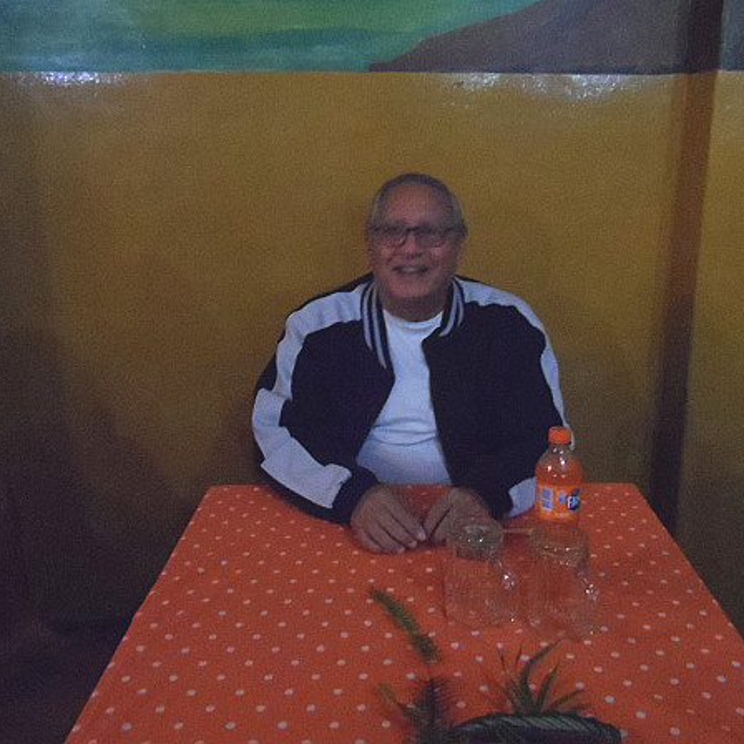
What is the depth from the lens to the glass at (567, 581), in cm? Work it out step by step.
Edges: (564, 524), (559, 637)
Real span across the line of sight: about 13.6 cm
Span in pixels = sqrt((564 - 559)^2 + (637 - 524)^2) = 113 px
Focal length: about 740 px
Distance = focal length * real span / span in pixels = 740 * 13.6 / 113 = 89.1 cm
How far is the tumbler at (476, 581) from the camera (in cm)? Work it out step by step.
Edges: (480, 519), (480, 629)
Real span across the line of sight: about 13.5 cm
Span in pixels = 629 - 519 = 110 px
Distance = focal length * real span / span in pixels = 740 * 13.5 / 110 = 90.8 cm
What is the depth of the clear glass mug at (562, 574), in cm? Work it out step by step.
Edges: (562, 523), (562, 637)
Real span across the line of sight: about 13.7 cm
Span in pixels = 637 - 523 = 114 px
Distance = focal length * real span / span in pixels = 740 * 13.7 / 114 = 88.9 cm
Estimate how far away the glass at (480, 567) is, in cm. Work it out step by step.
Edges: (480, 520), (479, 629)
Real span across the line of sight: about 13.5 cm
Span in pixels = sqrt((480 - 479)^2 + (629 - 520)^2) = 109 px
Distance = focal length * real span / span in pixels = 740 * 13.5 / 109 = 91.7 cm
